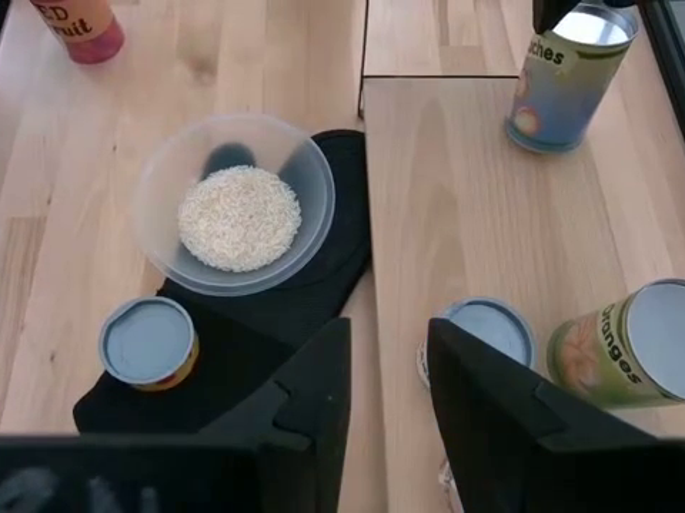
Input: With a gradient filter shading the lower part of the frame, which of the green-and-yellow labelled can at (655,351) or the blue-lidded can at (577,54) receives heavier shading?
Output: the green-and-yellow labelled can
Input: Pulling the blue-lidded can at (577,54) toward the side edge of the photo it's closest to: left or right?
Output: right
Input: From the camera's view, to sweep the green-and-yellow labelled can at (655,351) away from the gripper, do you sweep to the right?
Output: yes
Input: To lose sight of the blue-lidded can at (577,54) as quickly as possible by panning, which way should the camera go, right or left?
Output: left
